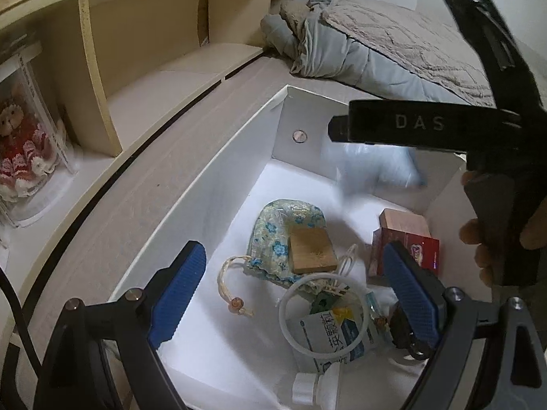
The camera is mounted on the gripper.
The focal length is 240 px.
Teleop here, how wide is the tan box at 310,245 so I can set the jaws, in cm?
4.3 centimeters
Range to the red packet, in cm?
24.5 centimeters
